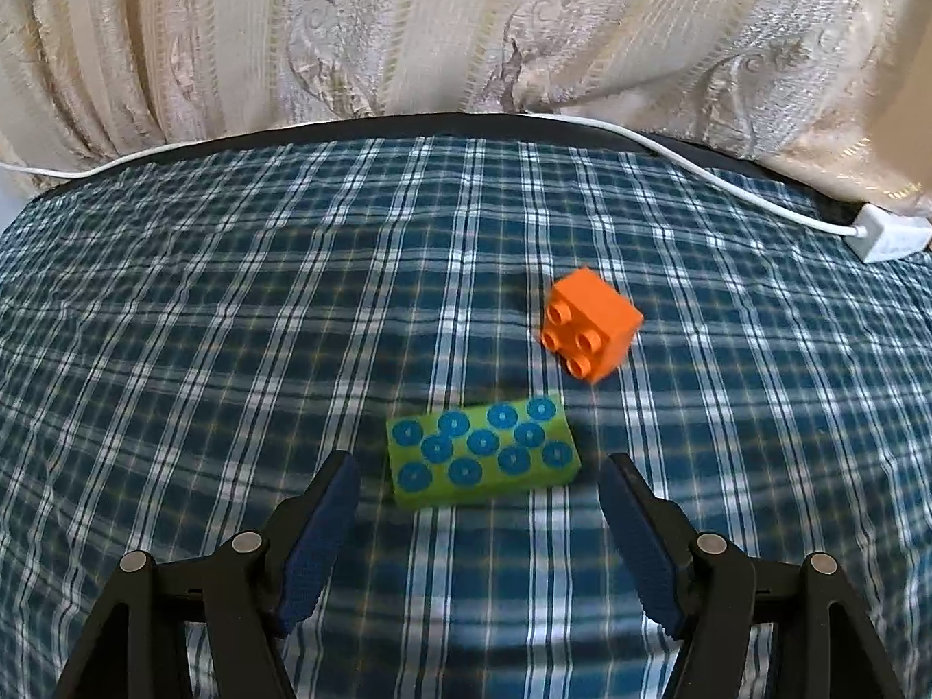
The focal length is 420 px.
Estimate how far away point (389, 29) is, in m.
0.247
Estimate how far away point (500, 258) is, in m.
0.206
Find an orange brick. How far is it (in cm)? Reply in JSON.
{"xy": [589, 322], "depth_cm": 14.5}
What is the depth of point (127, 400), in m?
0.147
